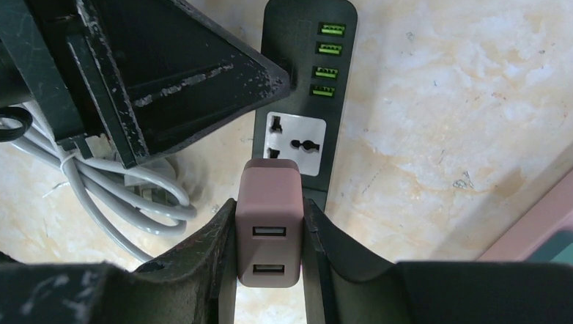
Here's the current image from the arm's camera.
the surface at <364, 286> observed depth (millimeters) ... 43
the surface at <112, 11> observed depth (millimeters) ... 107
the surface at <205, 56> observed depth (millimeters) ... 131
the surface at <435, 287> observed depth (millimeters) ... 33
